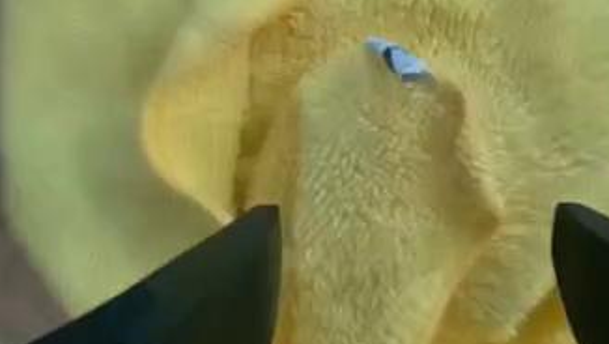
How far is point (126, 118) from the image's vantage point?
15.5 cm

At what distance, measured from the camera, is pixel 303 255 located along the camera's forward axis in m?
0.147

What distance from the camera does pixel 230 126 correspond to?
155mm

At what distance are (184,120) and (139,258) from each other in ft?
0.119

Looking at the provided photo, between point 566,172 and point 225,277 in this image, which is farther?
point 566,172

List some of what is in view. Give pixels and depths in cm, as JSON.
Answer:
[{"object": "crumpled yellow towel", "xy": [376, 163], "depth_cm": 14.2}]

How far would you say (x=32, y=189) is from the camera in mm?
161

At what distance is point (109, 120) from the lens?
0.512ft

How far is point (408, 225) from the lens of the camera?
0.465ft

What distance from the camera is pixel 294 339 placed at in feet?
0.482

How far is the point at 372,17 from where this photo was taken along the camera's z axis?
15.7 cm

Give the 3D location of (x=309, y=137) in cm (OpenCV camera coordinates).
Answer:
(0.2, -0.9, 14.9)

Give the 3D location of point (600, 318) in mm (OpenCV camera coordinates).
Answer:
(44, 22, 86)

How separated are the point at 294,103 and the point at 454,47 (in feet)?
0.150

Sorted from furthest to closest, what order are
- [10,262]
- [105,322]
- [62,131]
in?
[10,262] > [62,131] > [105,322]

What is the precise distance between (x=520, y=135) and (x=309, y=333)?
7.1cm

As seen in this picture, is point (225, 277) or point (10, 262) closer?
point (225, 277)
